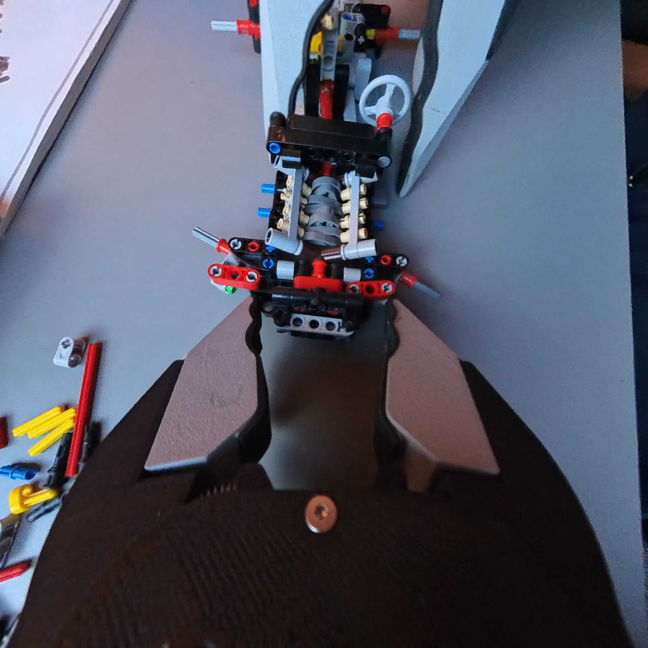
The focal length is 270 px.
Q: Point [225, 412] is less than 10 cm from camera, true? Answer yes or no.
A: Yes.
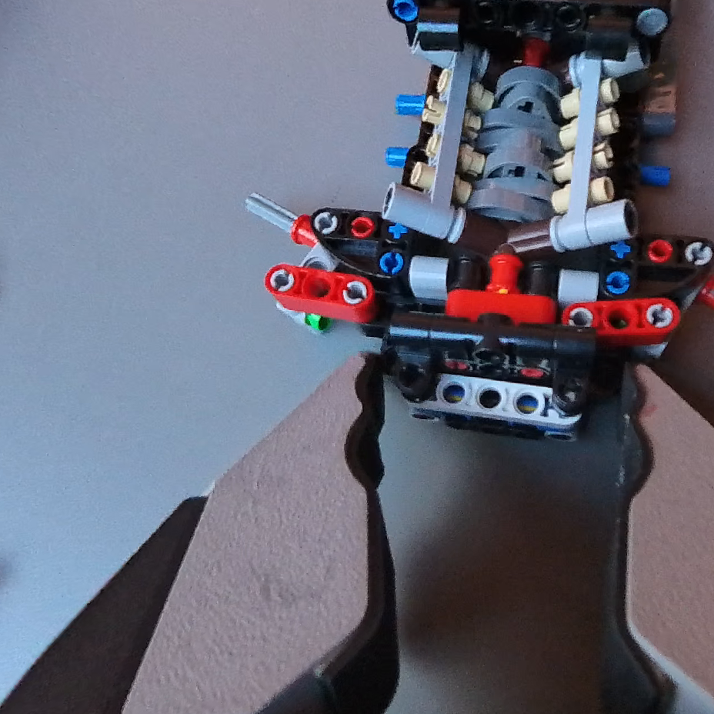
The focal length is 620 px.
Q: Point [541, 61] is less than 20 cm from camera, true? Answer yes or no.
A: Yes.
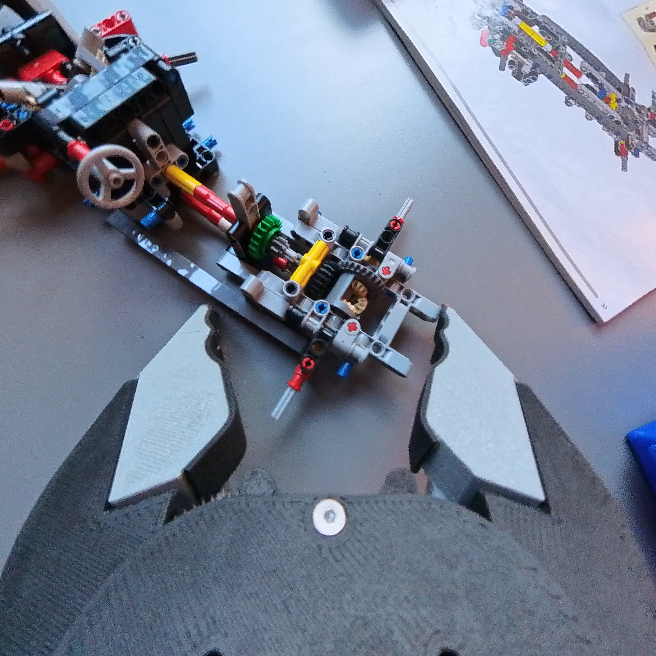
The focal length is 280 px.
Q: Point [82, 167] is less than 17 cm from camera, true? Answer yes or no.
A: Yes.
